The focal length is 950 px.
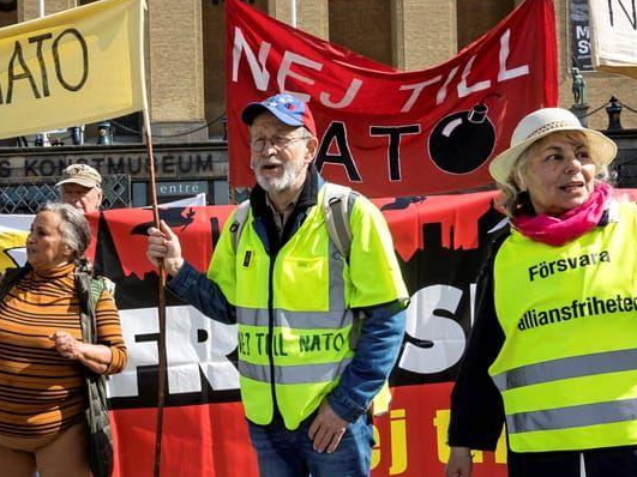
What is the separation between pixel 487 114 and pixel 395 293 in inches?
112

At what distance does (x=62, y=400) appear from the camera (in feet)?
12.0

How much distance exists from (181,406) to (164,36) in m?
26.0

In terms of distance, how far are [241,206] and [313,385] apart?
2.49 feet

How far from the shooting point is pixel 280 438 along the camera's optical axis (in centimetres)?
316

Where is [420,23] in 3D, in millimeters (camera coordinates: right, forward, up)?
(3018, 30513, 6623)

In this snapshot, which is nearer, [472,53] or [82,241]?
[82,241]

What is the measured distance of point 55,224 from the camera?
3.71m

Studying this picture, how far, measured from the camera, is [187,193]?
2448 centimetres

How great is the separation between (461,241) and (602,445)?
279 centimetres

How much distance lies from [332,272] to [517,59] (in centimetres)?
297

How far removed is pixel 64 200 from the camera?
17.1ft

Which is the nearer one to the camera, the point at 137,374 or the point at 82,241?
the point at 82,241

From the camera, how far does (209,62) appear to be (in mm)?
34479

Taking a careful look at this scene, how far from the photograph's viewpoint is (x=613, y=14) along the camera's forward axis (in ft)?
10.1

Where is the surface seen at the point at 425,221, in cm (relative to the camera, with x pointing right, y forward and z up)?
(56, 533, 9)

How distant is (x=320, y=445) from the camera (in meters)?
2.97

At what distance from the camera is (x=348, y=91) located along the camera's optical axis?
5725 mm

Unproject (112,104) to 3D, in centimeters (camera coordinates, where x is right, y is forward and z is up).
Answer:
(-95, 431, 61)

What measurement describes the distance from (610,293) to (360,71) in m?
3.30
